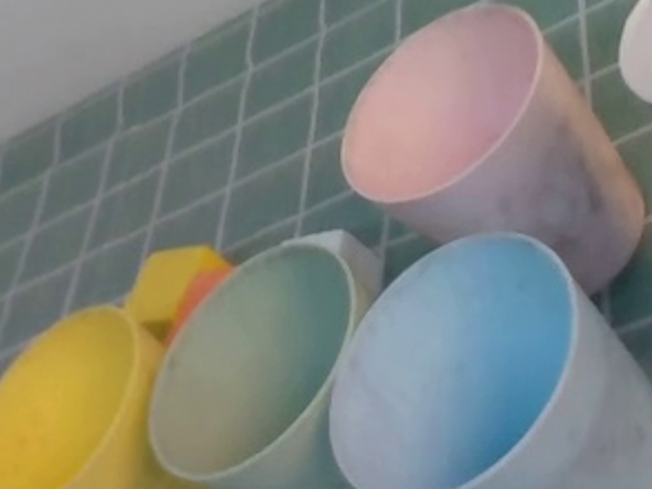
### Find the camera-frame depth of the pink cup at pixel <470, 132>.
44.7 centimeters, roughly.

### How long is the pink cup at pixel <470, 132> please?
10.4 centimeters, roughly.

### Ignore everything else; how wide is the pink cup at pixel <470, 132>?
The pink cup at pixel <470, 132>: about 6.1 centimeters.

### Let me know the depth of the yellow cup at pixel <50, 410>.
About 44.1 centimeters.

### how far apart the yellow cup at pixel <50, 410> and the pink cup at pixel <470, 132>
Somewhere around 16.4 centimeters.

